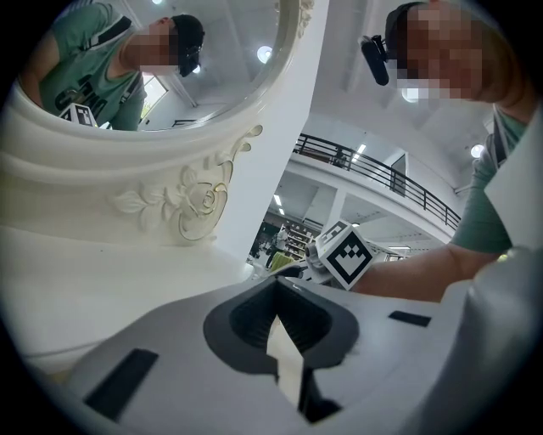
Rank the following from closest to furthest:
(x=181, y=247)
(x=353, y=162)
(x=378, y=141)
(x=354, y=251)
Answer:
(x=354, y=251) < (x=181, y=247) < (x=353, y=162) < (x=378, y=141)

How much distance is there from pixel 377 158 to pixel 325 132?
7.256 ft

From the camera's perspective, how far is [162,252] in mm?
156

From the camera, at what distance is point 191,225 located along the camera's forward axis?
8.25 inches

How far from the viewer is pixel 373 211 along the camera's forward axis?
109.44 inches

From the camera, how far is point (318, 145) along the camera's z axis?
3.06 meters

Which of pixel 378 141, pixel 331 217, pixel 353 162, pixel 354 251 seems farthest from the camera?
pixel 378 141

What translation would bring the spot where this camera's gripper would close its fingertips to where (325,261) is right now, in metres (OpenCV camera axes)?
(0.058, 0.005, 0.040)

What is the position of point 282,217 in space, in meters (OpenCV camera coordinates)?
(0.463, 0.082, 5.791)

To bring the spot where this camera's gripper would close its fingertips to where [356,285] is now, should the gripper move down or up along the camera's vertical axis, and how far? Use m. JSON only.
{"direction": "down", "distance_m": 0.054}

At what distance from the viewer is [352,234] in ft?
0.50

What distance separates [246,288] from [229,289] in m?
0.01

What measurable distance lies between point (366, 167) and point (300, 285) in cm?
387.0

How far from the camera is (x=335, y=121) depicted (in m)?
3.52

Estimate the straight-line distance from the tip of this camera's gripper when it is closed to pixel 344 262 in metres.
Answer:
0.09

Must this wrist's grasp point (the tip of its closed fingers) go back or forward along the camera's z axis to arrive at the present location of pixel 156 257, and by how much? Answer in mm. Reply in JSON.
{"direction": "forward", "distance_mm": 27}

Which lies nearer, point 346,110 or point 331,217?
point 331,217

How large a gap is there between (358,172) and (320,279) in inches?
130.85

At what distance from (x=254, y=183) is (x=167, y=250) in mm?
336

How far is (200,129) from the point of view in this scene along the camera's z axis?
0.499 ft

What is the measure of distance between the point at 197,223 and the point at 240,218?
22.5 cm

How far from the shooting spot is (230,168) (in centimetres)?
26.3

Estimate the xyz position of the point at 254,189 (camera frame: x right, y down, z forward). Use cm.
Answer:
(-6.7, -9.5, 47.1)

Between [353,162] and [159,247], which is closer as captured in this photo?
[159,247]

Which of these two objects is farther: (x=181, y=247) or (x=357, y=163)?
(x=357, y=163)

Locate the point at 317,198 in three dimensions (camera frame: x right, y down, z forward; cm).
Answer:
(130.7, -49.2, 359.1)

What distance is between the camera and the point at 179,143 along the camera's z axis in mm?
128
